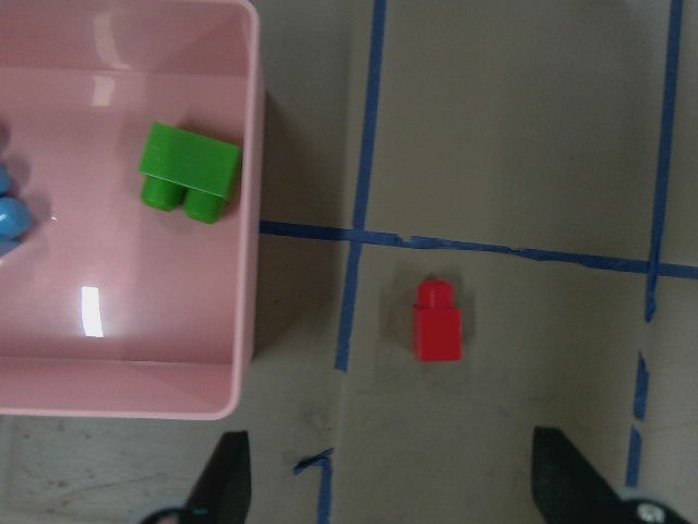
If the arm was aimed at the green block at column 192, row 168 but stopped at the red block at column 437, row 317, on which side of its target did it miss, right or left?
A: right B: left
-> A
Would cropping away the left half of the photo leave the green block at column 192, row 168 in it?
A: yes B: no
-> B
